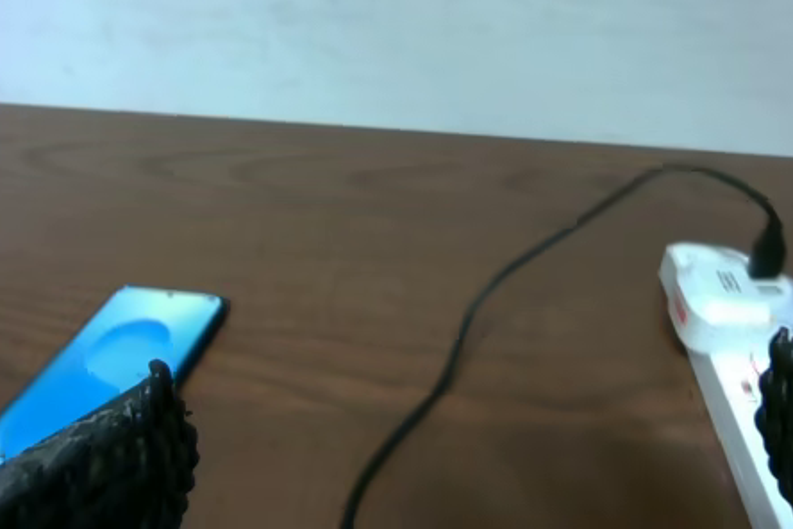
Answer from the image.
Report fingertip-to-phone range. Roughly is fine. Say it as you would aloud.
thirty-one centimetres
